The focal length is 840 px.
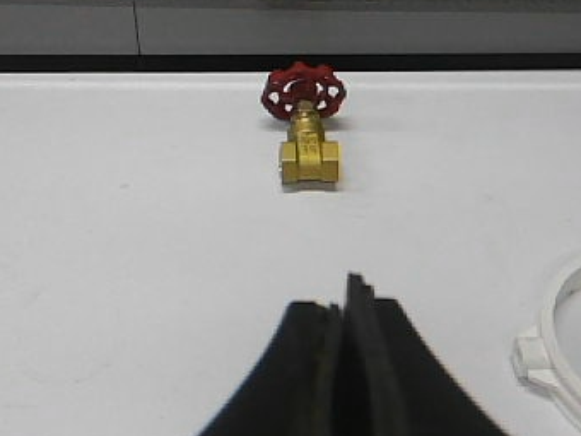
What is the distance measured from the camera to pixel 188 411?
1.251ft

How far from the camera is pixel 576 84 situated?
0.57 m

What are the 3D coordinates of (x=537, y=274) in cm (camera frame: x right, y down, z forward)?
(13.2, 3.0, 44.4)

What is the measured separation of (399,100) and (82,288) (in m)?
0.24

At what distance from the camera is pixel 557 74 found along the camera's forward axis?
584mm

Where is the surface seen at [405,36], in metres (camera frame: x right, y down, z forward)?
(0.081, -0.127, 0.576)

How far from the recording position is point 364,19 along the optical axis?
0.56 meters

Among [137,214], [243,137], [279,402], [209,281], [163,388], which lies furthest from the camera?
[243,137]

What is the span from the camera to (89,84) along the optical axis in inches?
22.15

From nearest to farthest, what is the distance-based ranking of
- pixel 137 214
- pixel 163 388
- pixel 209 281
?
pixel 163 388 → pixel 209 281 → pixel 137 214

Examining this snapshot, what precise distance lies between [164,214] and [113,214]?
0.03 metres

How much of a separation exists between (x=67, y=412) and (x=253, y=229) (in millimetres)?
138

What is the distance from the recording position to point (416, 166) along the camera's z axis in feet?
1.66

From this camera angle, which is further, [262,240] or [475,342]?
[262,240]

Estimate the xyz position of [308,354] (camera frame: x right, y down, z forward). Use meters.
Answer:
(0.002, 0.017, 0.104)

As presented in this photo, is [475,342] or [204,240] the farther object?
[204,240]

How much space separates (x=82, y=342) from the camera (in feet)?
1.34

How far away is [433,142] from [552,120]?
0.286 feet

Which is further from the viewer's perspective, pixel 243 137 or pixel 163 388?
pixel 243 137

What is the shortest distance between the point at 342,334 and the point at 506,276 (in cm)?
34.0

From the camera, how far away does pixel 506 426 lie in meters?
0.38

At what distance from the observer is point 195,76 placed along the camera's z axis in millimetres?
574

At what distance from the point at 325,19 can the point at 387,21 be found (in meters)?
0.04
